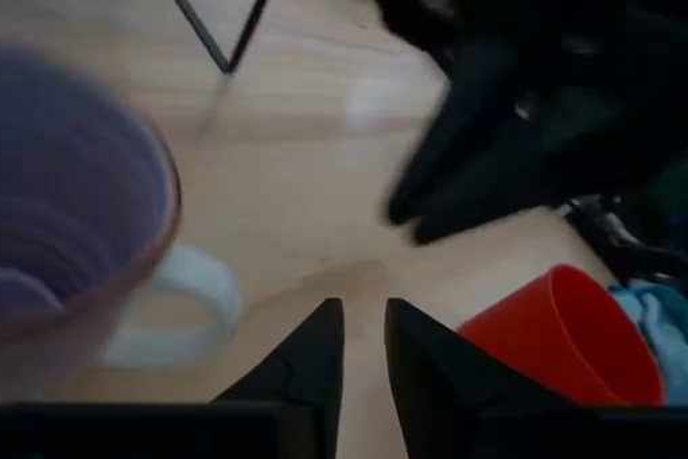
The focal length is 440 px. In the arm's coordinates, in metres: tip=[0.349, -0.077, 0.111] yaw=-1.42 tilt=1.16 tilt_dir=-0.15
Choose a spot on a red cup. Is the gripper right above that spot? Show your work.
Red cup: at (559, 331)
Where the gripper would land: (192, 444)
Gap right in the picture: about 0.136 m
Gap up in the picture: about 0.049 m
Picture right, in the arm's axes = (cos(yaw), sin(yaw)) = (cos(-1.42), sin(-1.42)) = (0.150, -0.989)
Picture up, in the arm's axes = (-sin(yaw), cos(yaw)) = (0.989, 0.150)
Move = gap right * picture right + gap up * picture up = 0.136 * (0.150, -0.989) + 0.049 * (0.989, 0.150) = (0.069, -0.127) m
Target = tip + move = (0.349, -0.077) + (0.069, -0.127) = (0.418, -0.204) m
Distance to move = sqrt(0.069^2 + (-0.127)^2) = 0.145 m
Lined up (within 0.02 m)? 0.145 >= 0.02, so no
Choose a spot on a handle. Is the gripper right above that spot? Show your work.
Handle: at (197, 268)
Where the gripper would land: (192, 444)
Gap right in the picture: about -0.034 m
Gap up in the picture: about 0.029 m
Picture right, in the arm's axes = (cos(yaw), sin(yaw)) = (cos(-1.42), sin(-1.42)) = (0.150, -0.989)
Picture up, in the arm's axes = (-sin(yaw), cos(yaw)) = (0.989, 0.150)
Move = gap right * picture right + gap up * picture up = -0.034 * (0.150, -0.989) + 0.029 * (0.989, 0.150) = (0.024, 0.038) m
Target = tip + move = (0.349, -0.077) + (0.024, 0.038) = (0.373, -0.039) m
Distance to move = sqrt(0.024^2 + 0.038^2) = 0.045 m
Lined up (within 0.02 m)? 0.045 >= 0.02, so no
